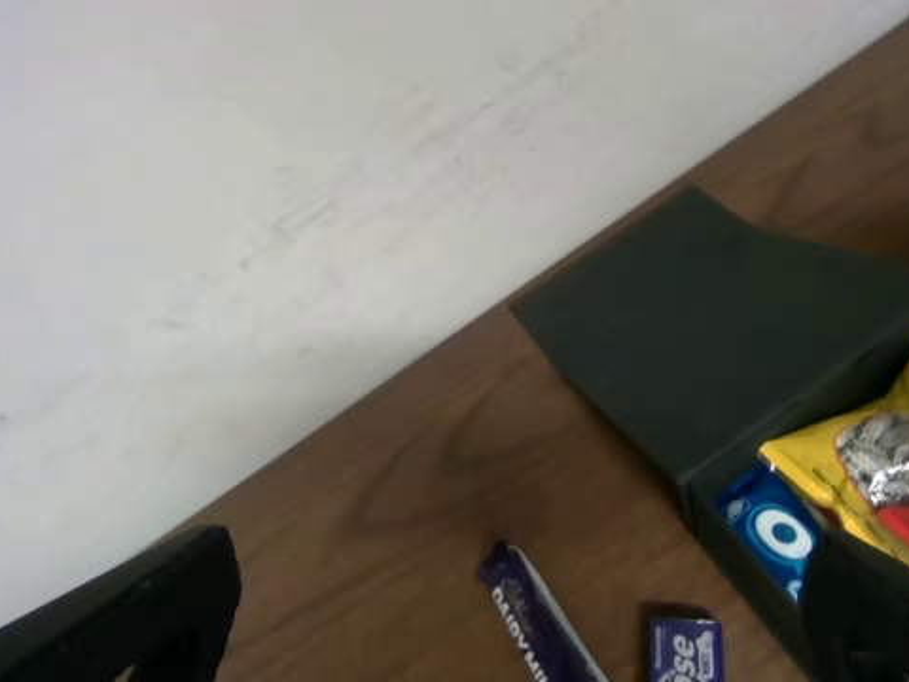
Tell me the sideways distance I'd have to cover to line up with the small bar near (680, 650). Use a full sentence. Seen from the wrist camera, the small bar near (680, 650) is offset from the fingertips by 9.0 cm to the right.
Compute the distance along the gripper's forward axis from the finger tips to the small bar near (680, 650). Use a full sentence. The gripper's remaining advance to be level with the small bar near (680, 650) is 15.2 cm.
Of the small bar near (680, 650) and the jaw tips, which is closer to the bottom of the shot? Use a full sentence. The small bar near (680, 650) is nearer the bottom of the shot than the jaw tips.
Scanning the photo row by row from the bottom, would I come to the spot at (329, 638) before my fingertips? Yes.
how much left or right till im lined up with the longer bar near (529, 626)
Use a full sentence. The lateral move that lines the hand up with the longer bar near (529, 626) is 0.9 cm to the right.
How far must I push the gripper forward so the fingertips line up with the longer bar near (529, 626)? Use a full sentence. Along the gripper's pointing direction, the longer bar near (529, 626) lies ahead of the fingertips by 17.5 cm.
